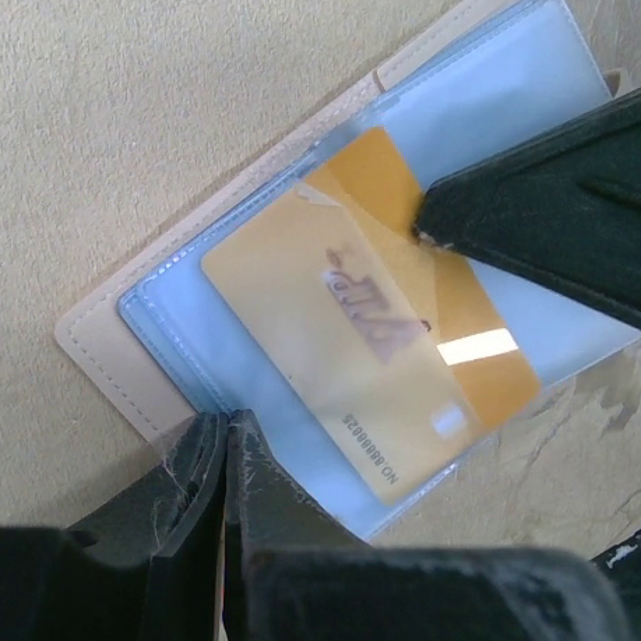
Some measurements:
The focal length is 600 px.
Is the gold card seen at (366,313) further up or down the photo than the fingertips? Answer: Up
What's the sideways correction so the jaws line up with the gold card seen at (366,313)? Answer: Right by 3.4 cm
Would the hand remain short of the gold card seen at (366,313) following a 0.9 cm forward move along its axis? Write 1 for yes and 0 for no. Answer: 1
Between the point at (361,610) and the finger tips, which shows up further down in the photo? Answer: The point at (361,610)
